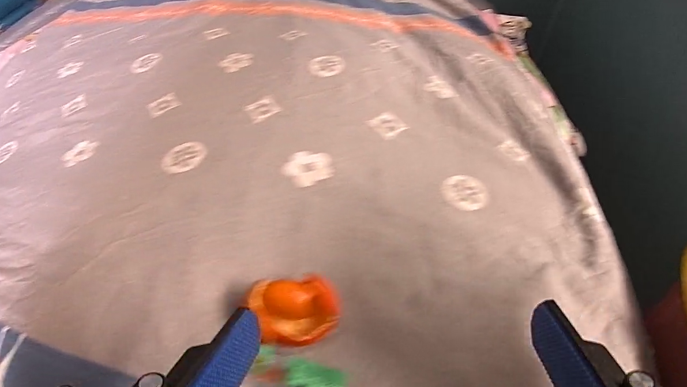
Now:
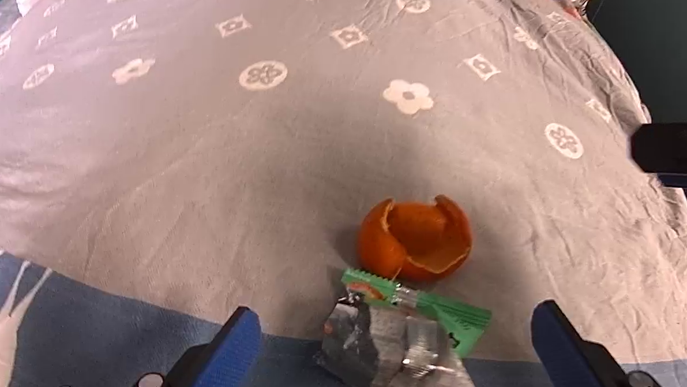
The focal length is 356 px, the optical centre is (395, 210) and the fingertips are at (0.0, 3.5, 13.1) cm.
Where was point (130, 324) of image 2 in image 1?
[85, 378]
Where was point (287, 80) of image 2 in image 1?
[202, 161]
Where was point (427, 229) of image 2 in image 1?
[295, 302]
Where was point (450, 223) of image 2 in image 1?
[317, 296]
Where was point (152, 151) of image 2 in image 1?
[93, 234]
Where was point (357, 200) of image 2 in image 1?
[249, 275]
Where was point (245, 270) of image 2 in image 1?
[162, 338]
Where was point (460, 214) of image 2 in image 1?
[326, 287]
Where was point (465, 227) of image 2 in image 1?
[331, 298]
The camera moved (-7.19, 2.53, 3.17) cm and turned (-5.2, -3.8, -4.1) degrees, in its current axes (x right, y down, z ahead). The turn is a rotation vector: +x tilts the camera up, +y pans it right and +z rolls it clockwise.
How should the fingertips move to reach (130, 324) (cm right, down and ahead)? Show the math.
Same point in image 1: (85, 378)
Lens distortion: too large to triangulate
Depth: about 14.4 cm
Right of the camera: about -14.2 cm
Down from the camera: about 6.1 cm
Offset = (right, down, depth) - fingertips = (-14.2, 6.1, 14.4) - (0.0, 3.5, 13.1) = (-14.2, 2.6, 1.3) cm
Would closing now pinch that exact spot? no
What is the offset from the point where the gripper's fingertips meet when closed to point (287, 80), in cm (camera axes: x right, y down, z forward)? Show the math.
Same point in image 1: (202, 161)
Lens distortion: too large to triangulate
Depth: about 29.4 cm
Right of the camera: about -9.7 cm
Down from the camera: about -11.7 cm
Offset = (right, down, depth) - fingertips = (-9.7, -11.7, 29.4) - (0.0, 3.5, 13.1) = (-9.7, -15.2, 16.3) cm
Would closing now pinch that exact spot? no
